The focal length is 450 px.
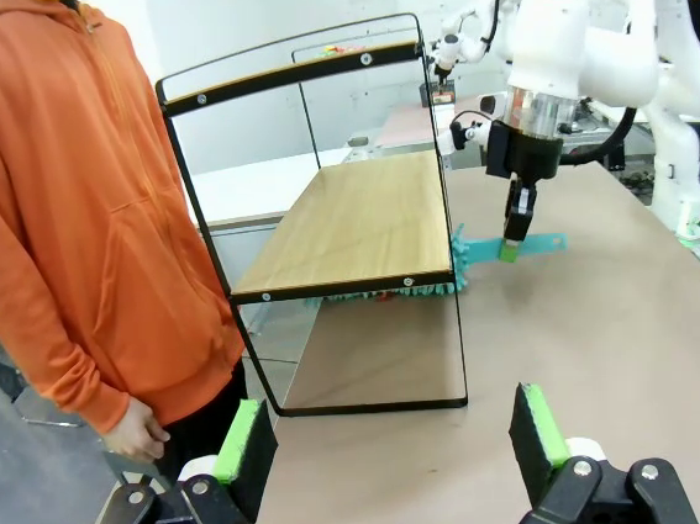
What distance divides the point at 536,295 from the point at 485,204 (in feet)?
1.134

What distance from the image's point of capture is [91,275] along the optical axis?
0.496 meters

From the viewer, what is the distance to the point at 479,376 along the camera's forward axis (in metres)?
0.461

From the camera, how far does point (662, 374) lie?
0.388 m

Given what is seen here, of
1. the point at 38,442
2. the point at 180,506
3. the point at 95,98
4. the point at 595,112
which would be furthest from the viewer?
the point at 595,112

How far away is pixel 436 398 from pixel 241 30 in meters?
2.731

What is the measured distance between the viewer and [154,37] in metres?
1.659

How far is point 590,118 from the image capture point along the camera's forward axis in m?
1.959

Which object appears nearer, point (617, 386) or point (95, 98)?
point (617, 386)

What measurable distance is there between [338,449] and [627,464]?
275 millimetres

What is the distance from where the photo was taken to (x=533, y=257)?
65.5 centimetres

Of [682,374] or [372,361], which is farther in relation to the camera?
[372,361]

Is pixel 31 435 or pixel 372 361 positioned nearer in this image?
pixel 372 361

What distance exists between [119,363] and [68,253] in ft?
0.550

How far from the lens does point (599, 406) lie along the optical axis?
1.248ft

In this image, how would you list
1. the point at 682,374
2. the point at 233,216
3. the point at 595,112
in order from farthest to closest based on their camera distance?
the point at 595,112, the point at 233,216, the point at 682,374

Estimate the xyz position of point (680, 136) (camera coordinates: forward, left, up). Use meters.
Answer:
(0.764, -0.725, 0.281)

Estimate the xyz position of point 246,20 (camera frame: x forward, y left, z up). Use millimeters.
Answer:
(2600, 685, 1594)

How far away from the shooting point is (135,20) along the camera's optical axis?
5.252 ft

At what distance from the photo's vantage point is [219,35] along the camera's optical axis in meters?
2.231

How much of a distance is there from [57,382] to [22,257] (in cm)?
15.6

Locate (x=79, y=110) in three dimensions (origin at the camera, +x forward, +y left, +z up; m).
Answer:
(0.456, 0.331, 0.187)

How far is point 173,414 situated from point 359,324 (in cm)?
31.7
